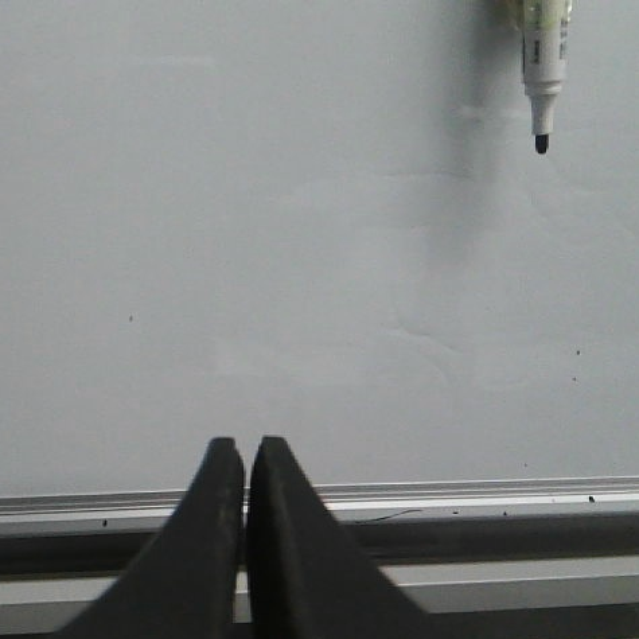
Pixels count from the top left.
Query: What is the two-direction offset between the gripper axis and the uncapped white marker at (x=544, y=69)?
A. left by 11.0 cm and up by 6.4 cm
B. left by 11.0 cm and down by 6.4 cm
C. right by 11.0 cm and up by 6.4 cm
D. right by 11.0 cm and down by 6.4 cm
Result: C
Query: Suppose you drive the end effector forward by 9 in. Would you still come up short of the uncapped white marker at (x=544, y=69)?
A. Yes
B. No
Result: B
